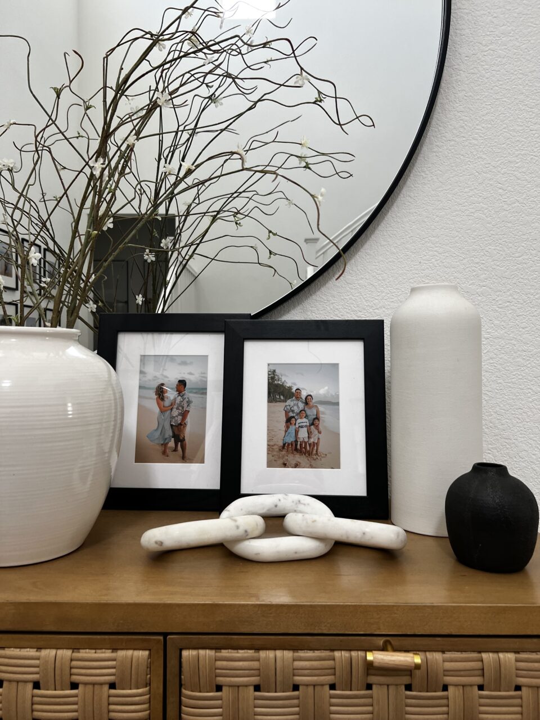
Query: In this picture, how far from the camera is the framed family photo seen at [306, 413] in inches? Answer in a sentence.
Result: The estimated depth of the framed family photo seen at [306, 413] from the camera is 35.0 inches.
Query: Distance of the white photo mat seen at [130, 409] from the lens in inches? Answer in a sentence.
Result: Seen from the camera, the white photo mat seen at [130, 409] lies at a depth of 35.8 inches.
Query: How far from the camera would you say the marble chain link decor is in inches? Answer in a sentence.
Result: The z-distance from the camera to the marble chain link decor is 28.0 inches.
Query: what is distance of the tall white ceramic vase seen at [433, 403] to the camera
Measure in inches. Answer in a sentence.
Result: The estimated depth of the tall white ceramic vase seen at [433, 403] from the camera is 31.0 inches.
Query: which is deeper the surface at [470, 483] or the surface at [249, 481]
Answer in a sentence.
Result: Comparing how far the surface at [470, 483] and the surface at [249, 481] are from the camera, the farther is the surface at [249, 481].
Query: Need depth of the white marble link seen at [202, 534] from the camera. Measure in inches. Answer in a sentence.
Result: The white marble link seen at [202, 534] appears at a camera distance of 27.6 inches.
